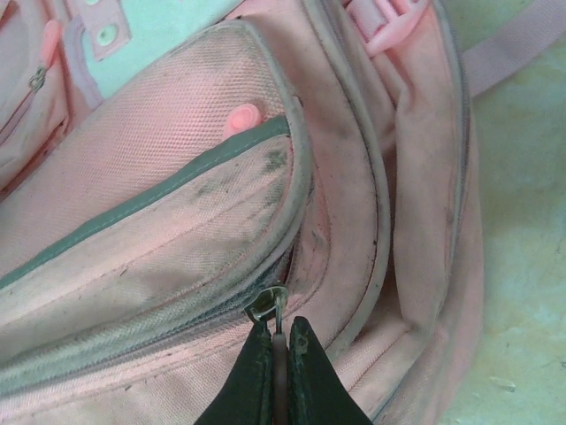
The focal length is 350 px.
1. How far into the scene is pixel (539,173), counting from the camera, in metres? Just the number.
0.166
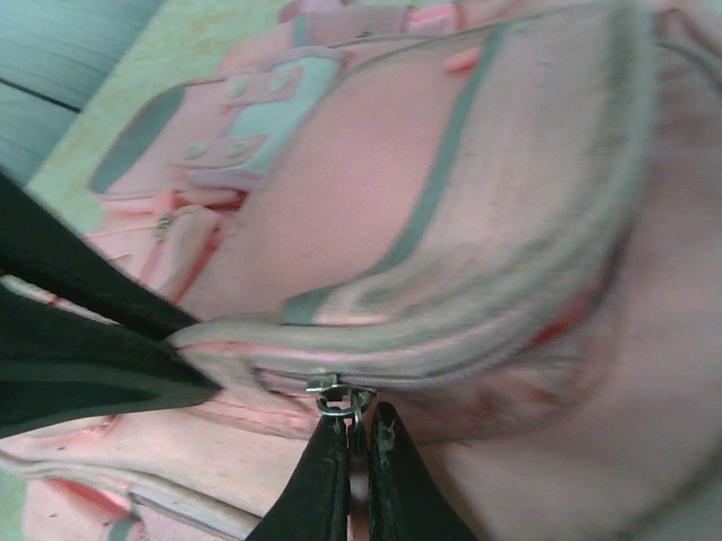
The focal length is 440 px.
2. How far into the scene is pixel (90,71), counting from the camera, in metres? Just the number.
0.596
